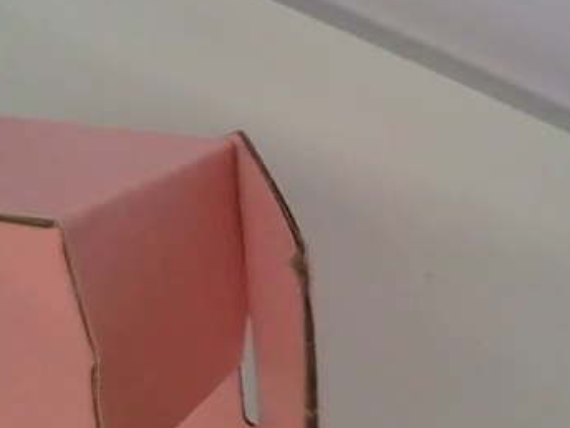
Please tell me the depth of the spot at pixel 270,90 as seen from the camera.
a. 89.8 cm
b. 172.2 cm
c. 46.9 cm
d. 24.5 cm
c
What margin of depth does the spot at pixel 148,45 have over the spot at pixel 390,334?
a. 1.7 cm
b. 3.2 cm
c. 6.2 cm
d. 11.9 cm
d
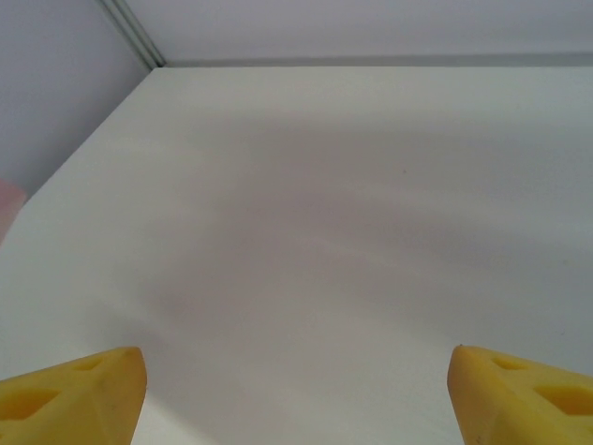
Please tell me the depth of the spot at pixel 394,87 as seen from the camera.
a. 148.1 cm
b. 45.0 cm
c. 24.8 cm
d. 81.7 cm
b
What margin of depth does the spot at pixel 386,54 have over the spot at pixel 570,432?
a. 70.0 cm
b. 19.5 cm
c. 29.8 cm
d. 45.7 cm
d
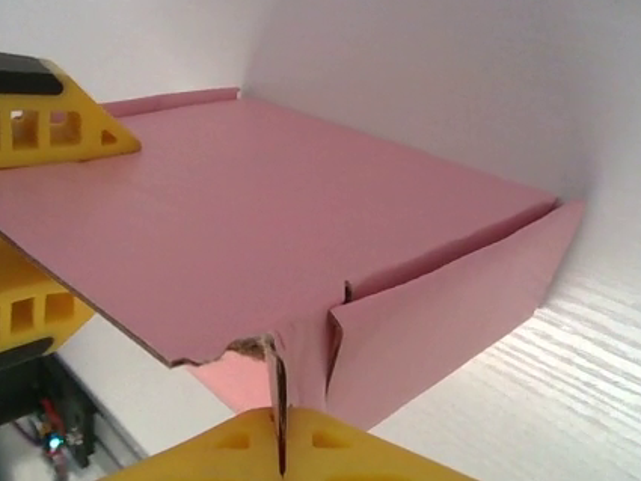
Please tell me the depth of the spot at pixel 272,255 as seen from the camera.
a. 11.7 cm
b. 22.7 cm
a
What margin of depth does the spot at pixel 435,136 have over the spot at pixel 234,229?
a. 7.0 cm
b. 14.2 cm
a
